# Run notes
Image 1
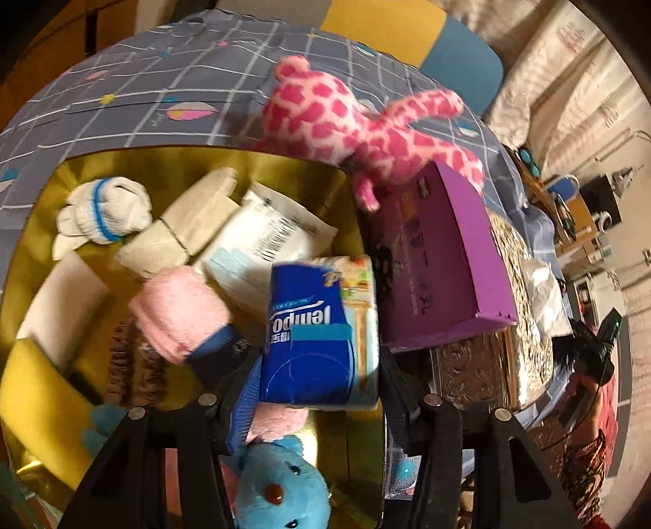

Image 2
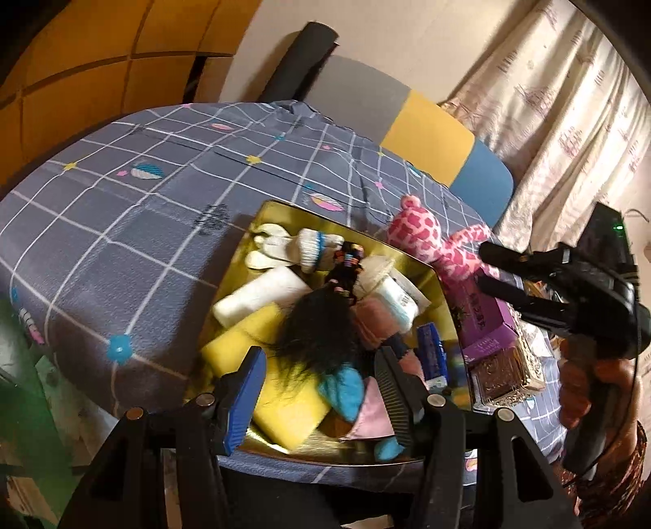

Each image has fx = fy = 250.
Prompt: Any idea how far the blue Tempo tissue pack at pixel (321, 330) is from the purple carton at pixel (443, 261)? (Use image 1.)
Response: 7.0 centimetres.

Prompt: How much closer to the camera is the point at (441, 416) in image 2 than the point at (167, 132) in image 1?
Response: 14.1 centimetres.

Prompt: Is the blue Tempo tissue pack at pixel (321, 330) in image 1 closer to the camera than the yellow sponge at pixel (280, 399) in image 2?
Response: Yes.

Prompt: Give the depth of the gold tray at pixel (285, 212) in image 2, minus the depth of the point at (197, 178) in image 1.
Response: 13.1 centimetres.

